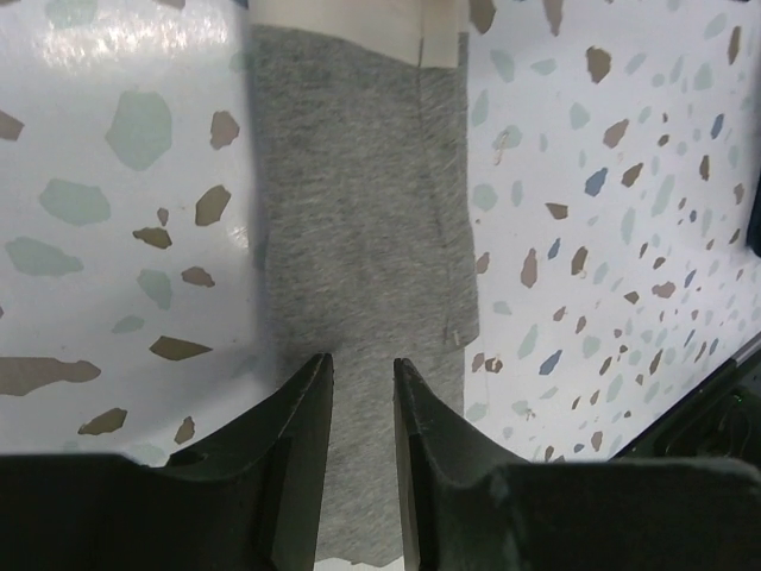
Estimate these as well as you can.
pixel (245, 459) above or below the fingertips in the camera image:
below
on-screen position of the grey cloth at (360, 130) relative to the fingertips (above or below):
above
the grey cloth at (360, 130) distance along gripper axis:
5 centimeters
